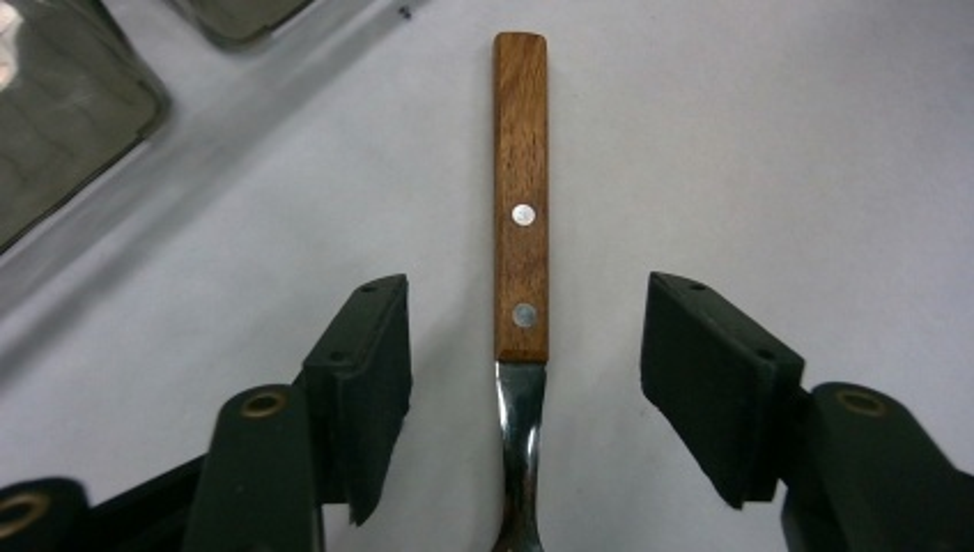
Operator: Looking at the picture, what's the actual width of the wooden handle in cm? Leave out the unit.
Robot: 1.3
